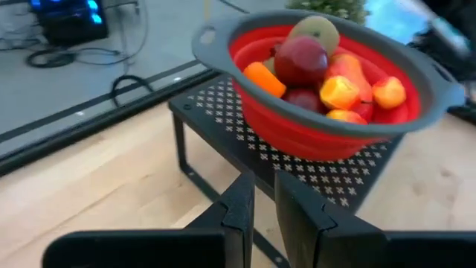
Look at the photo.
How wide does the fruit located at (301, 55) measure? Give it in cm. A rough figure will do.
4 cm
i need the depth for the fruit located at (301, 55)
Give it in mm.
198 mm
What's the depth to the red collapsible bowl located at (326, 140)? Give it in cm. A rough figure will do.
17 cm
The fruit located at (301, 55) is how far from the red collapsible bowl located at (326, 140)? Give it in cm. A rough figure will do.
7 cm
